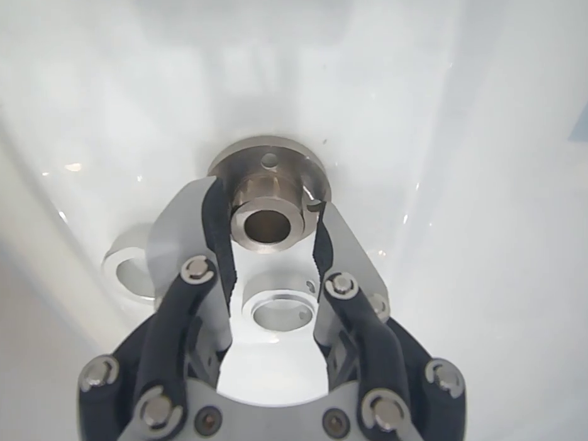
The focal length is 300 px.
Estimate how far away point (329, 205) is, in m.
0.12
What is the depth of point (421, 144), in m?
0.12
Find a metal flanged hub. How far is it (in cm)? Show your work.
Position in the image: (275, 183)
Edge pixels: (254, 138), (293, 244)
Apparent size = √((293 − 254)² + (244 − 138)²) = 113 px
Real size ≈ 4.6 cm
Depth = focal length × real size / apparent size = 300 × 4.6 / 113 = 12.2 cm
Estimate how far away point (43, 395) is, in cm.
16.5
